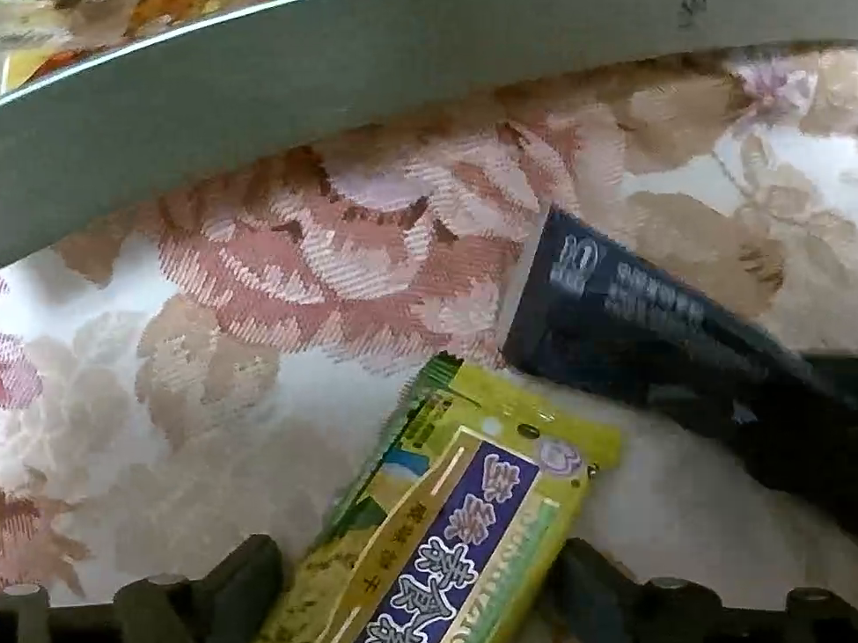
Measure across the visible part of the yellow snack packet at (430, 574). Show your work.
Physical size ≈ 5.0 cm
Edge pixels: (333, 515), (518, 628)
Size in pixels = √((518 − 333)² + (628 − 515)²) = 217 px
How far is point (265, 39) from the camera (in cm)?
10.4
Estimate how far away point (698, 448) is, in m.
0.169
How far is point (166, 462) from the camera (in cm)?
16.7
